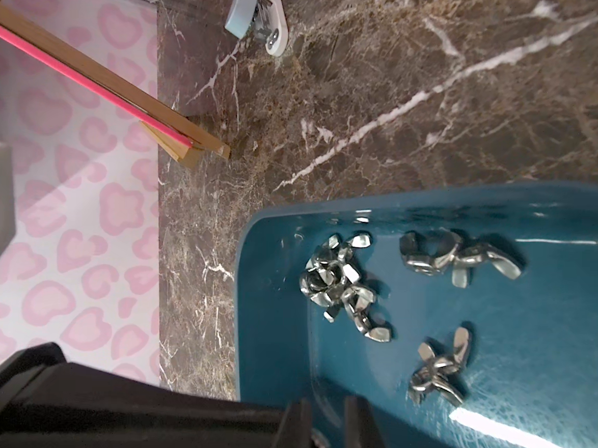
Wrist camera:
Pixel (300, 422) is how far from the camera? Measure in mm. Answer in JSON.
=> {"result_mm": 85}
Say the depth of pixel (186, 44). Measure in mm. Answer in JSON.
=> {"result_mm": 532}
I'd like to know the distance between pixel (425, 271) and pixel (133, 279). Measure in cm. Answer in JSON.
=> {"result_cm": 64.4}
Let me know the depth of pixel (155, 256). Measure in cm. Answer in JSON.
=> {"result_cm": 71.8}
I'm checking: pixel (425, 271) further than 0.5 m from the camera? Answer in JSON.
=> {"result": false}
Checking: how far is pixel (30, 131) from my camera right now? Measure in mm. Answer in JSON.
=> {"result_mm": 600}
